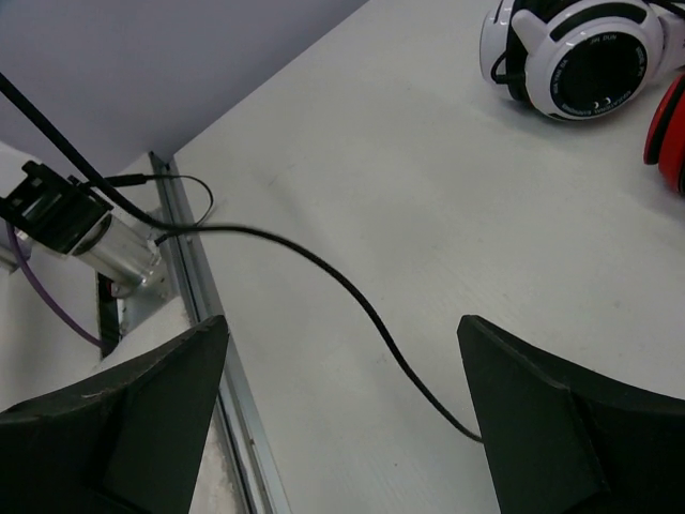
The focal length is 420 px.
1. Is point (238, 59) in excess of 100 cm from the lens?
no
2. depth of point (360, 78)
approx. 57.7 cm
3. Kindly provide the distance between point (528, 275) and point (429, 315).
approx. 7.9 cm
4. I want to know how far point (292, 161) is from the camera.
approx. 54.0 cm
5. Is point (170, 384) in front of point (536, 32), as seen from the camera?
yes
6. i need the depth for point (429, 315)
approx. 33.2 cm
